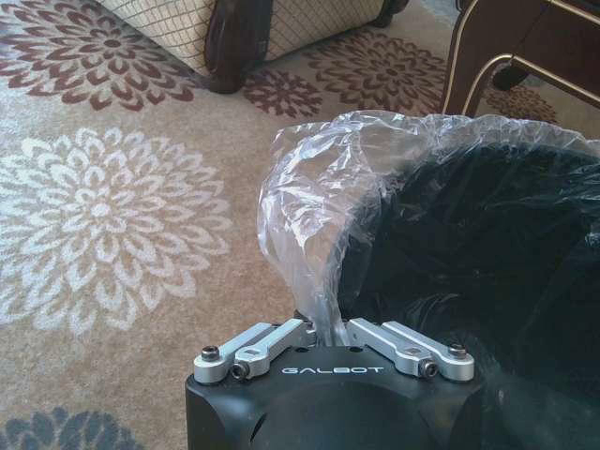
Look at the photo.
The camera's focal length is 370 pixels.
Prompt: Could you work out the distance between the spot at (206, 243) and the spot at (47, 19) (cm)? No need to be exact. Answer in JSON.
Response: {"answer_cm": 85}

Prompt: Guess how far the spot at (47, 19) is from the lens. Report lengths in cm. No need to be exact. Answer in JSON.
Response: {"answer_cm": 99}

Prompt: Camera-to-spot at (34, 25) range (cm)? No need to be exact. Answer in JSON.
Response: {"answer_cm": 95}

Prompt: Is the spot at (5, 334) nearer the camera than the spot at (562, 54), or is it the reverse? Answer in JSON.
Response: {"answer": "spot at (5, 334)"}

